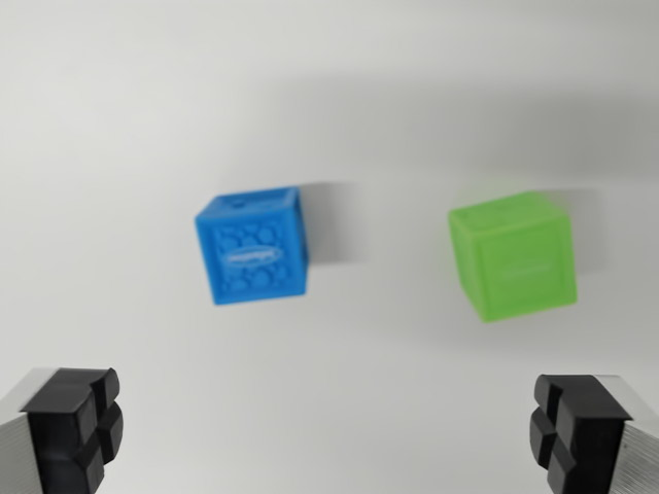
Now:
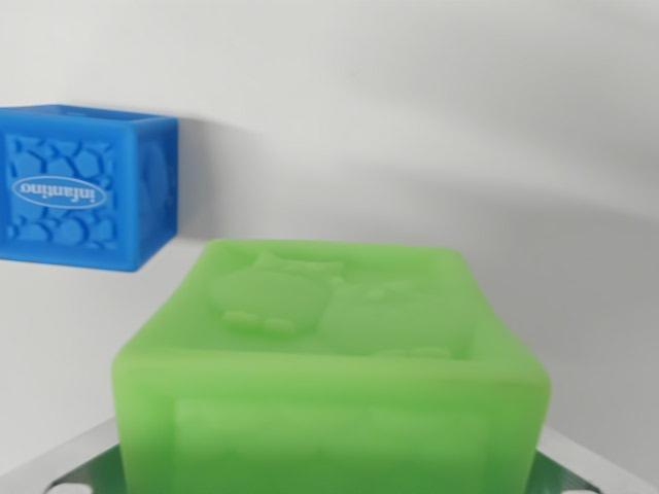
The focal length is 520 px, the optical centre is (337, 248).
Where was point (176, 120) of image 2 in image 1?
[298, 188]
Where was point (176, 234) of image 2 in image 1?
[309, 262]
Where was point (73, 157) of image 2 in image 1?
[257, 233]
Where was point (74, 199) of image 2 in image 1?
[261, 258]
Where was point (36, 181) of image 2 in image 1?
[236, 253]
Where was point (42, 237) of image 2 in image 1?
[245, 286]
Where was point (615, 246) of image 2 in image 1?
[621, 200]
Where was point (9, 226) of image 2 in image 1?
[223, 284]
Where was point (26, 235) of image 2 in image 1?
[234, 287]
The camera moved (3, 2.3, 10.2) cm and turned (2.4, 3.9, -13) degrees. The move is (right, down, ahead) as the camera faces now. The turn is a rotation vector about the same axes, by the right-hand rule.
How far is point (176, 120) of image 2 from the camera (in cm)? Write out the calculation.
Same point in image 1: (298, 188)
Lens distortion: small
With the camera's turn undone = (298, 188) rotated by (-2.4, -3.9, 13) degrees = (275, 198)
Shift in x = 275 − 176 = 99 px
Pixels from centre = 275 − 337 = -62 px
Depth = (focal length × move right − pixels from centre × move ahead) ÷ shift = (520 × 3 − (-62) × 10.2) ÷ 99 = (1560 − (-632.4)) ÷ 99 = 2192.4 ÷ 99 = 22.1 cm
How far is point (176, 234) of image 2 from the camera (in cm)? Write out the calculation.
Same point in image 1: (309, 262)
Lens distortion: small
With the camera's turn undone = (309, 262) rotated by (-2.4, -3.9, 13) degrees = (269, 273)
Shift in x = 269 − 176 = 93 px
Pixels from centre = 269 − 337 = -68 px
Depth = (focal length × move right − pixels from centre × move ahead) ÷ shift = (520 × 3 − (-68) × 10.2) ÷ 93 = (1560 − (-693.6)) ÷ 93 = 2253.6 ÷ 93 = 24.2 cm
